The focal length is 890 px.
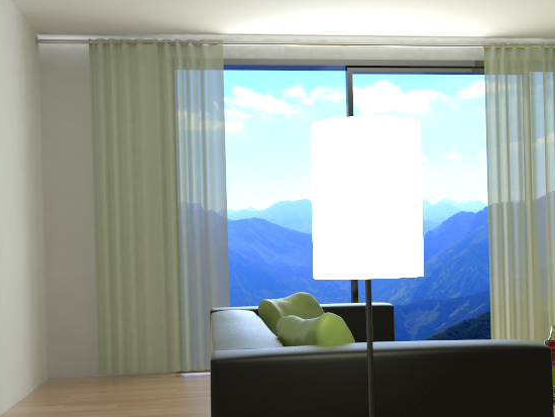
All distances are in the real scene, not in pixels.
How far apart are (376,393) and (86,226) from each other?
4.91 meters

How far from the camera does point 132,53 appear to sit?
7.09 metres

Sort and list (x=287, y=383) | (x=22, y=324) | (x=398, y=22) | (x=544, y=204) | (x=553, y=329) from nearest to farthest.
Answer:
(x=287, y=383), (x=553, y=329), (x=22, y=324), (x=398, y=22), (x=544, y=204)

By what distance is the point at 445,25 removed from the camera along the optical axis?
22.6 feet

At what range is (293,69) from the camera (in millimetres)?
7428

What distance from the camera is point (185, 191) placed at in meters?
7.05

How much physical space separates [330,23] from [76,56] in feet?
6.55

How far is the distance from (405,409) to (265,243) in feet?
35.6

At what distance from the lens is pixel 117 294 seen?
6.93m

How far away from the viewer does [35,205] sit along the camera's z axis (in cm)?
675

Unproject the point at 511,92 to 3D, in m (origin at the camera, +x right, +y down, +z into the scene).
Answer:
(1.92, -0.96, 7.29)

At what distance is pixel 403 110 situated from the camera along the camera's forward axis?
13.5 m

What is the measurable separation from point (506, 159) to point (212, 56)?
249cm

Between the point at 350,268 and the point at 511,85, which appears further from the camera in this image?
the point at 511,85

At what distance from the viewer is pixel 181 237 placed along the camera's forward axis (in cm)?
700

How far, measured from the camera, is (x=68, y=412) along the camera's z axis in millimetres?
5424

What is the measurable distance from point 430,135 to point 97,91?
7378mm

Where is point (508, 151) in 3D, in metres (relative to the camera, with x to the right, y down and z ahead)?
(1.89, -0.47, 7.25)

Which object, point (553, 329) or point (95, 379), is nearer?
point (553, 329)

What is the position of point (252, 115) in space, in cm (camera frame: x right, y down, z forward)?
(-36, -137, 1345)

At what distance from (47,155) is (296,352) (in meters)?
4.97

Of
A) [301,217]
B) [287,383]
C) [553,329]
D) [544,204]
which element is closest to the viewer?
[287,383]

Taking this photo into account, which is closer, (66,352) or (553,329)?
(553,329)
